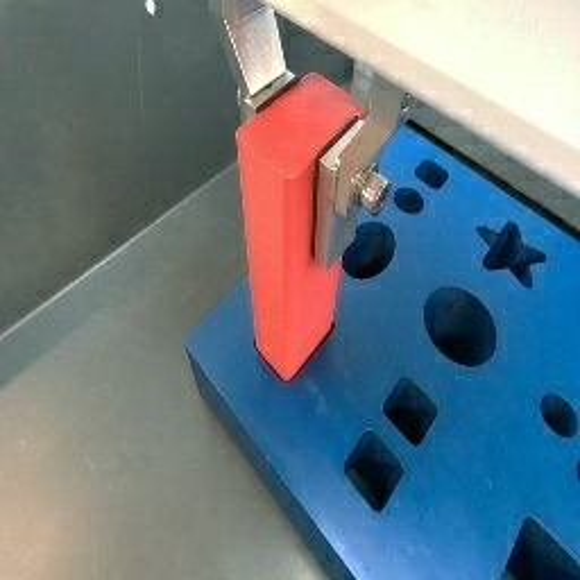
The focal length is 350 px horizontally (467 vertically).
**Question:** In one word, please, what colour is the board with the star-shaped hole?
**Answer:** Blue

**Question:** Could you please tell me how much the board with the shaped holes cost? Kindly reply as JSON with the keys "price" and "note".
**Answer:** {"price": null, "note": "The price can't be told from the photo."}

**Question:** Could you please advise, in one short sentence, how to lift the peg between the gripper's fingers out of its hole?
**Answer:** Please grip it firmly and pull it straight up, keeping it aligned with the hole so it doesn't jam.

**Question:** Which object has the greater depth, the block at (431, 408) or the bar at (291, 239)?
**Answer:** The block is the farther one.

**Question:** Pixel (497, 48) — depth?
**Answer:** Estimated at 6.3 cm.

